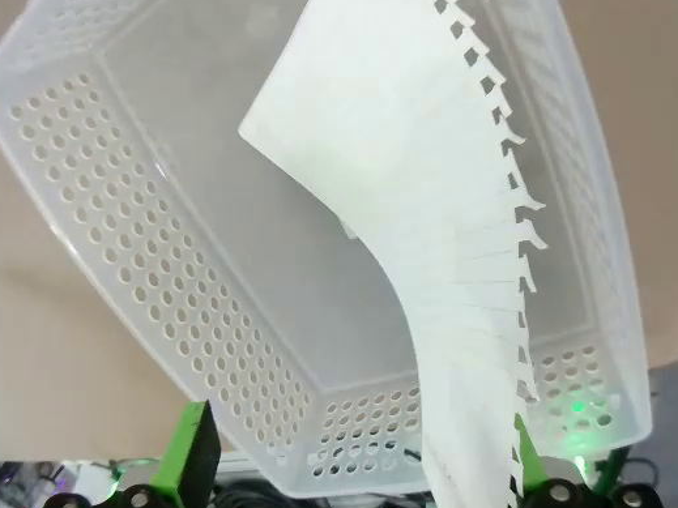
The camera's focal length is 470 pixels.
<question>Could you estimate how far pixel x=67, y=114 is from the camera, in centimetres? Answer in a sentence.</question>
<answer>Pixel x=67, y=114 is at a depth of 19.8 centimetres.</answer>
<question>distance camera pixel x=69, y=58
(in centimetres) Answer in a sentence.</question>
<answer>Relative to the camera, pixel x=69, y=58 sits at a depth of 20.1 centimetres.</answer>
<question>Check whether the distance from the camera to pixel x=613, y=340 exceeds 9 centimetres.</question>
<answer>yes</answer>
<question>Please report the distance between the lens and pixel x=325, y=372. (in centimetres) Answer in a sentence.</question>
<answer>Pixel x=325, y=372 lies at roughly 30.6 centimetres from the camera.</answer>
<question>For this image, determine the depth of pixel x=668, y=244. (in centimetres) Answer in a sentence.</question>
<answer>In this image, the depth of pixel x=668, y=244 is roughly 20.9 centimetres.</answer>
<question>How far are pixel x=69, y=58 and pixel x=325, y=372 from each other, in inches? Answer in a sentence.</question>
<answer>The vector from pixel x=69, y=58 to pixel x=325, y=372 has a length of 9.6 inches.</answer>
